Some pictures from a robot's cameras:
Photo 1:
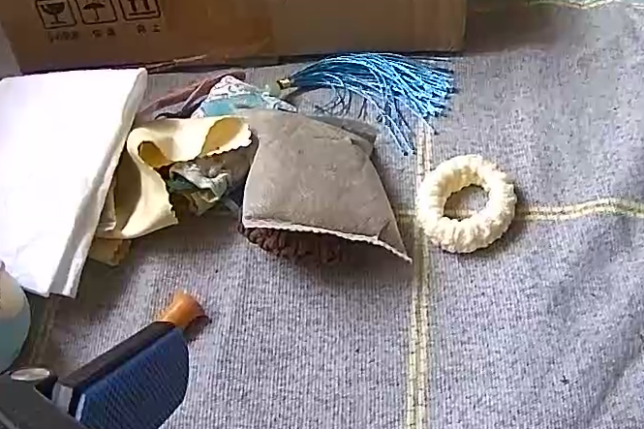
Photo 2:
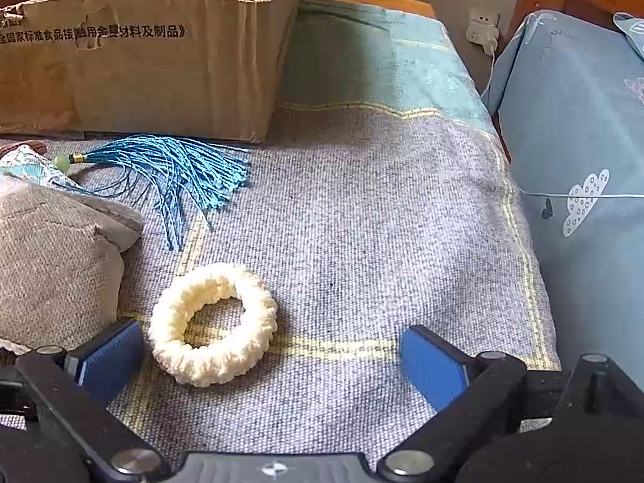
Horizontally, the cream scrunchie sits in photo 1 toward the right.
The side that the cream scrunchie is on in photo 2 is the left.
